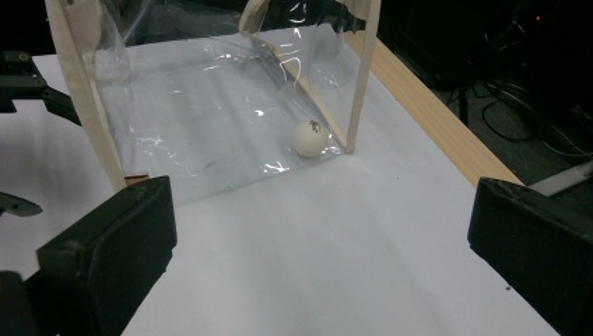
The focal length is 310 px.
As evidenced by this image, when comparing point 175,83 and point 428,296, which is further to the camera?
point 175,83

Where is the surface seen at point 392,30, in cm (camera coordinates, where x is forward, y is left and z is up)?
(142.8, -45.4, 64.8)

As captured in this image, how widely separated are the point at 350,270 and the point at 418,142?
0.656 feet

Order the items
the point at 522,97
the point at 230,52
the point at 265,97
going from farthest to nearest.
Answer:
the point at 522,97, the point at 230,52, the point at 265,97

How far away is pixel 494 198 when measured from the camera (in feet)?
0.259

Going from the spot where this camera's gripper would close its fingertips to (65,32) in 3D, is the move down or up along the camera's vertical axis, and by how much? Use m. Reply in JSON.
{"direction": "up", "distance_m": 0.079}

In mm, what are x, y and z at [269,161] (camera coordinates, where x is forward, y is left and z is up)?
(335, 29, 6)

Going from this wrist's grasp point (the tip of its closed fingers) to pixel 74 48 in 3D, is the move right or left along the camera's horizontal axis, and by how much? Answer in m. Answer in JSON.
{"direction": "left", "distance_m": 0.133}

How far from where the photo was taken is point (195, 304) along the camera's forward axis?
0.240 metres

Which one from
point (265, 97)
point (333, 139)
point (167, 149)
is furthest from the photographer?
point (265, 97)

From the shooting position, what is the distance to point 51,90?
239 millimetres

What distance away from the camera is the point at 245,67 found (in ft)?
1.397

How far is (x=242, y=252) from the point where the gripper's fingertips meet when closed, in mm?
181

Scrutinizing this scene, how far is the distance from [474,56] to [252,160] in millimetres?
1547

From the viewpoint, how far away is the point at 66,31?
16.3 centimetres

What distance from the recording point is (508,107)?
4.983 ft

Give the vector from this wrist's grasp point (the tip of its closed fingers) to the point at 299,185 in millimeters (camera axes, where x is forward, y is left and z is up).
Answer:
(210, 5, -12)

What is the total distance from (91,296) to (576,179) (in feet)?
5.549

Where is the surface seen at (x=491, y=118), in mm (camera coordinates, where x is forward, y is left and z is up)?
(1451, -940, 236)

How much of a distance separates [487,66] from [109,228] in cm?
185.8

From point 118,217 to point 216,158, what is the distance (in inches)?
10.62

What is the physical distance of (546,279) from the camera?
2.67 inches

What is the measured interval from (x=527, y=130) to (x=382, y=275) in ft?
5.121

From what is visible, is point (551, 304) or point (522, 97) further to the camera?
point (522, 97)

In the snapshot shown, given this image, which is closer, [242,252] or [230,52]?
[242,252]

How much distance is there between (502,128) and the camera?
1.419 m

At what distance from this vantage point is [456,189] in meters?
0.350
